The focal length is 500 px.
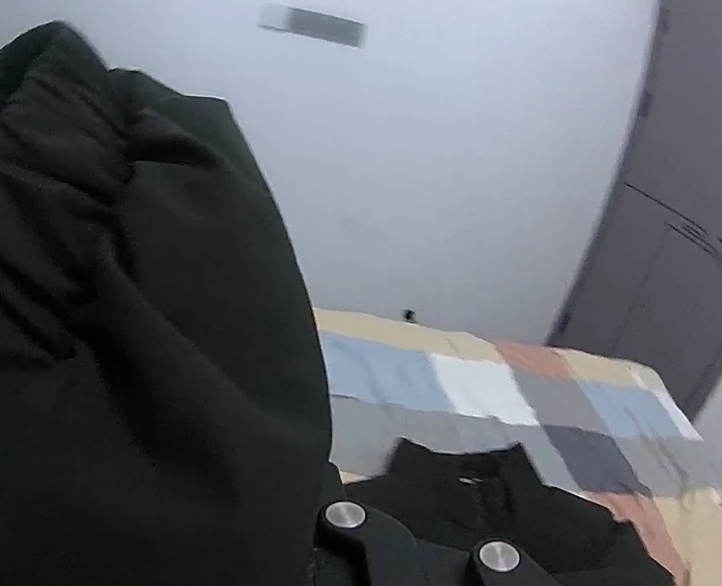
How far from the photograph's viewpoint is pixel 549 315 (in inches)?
89.70

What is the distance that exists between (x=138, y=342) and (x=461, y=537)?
555mm

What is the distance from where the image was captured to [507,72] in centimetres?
174.4

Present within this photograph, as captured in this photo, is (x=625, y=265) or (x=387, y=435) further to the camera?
(x=625, y=265)

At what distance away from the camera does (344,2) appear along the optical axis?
1526 mm

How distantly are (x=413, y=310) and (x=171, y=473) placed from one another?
2071mm

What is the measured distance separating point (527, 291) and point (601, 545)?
172.7 centimetres

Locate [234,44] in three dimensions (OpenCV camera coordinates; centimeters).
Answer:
(-39.1, -84.2, 151.5)

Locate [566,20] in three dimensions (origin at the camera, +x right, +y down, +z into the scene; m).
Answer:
(0.882, -1.051, 1.688)

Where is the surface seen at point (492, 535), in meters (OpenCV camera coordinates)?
(0.171, 0.285, 0.545)

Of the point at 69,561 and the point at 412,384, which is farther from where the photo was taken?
the point at 412,384

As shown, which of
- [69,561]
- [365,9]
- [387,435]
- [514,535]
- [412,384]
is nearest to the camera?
[69,561]

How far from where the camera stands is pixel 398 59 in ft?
5.42

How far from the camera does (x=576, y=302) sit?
2235mm

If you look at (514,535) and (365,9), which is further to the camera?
(365,9)

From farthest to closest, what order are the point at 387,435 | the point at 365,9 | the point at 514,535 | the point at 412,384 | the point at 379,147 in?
the point at 379,147
the point at 365,9
the point at 412,384
the point at 387,435
the point at 514,535

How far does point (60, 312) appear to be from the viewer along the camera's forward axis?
0.236 ft

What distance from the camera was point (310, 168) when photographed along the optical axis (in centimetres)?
176.4

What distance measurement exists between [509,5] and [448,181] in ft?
2.43

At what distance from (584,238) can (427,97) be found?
979 mm

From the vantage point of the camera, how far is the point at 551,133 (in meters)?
1.89

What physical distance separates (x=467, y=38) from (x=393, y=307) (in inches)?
43.46

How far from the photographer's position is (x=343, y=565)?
2.82 inches
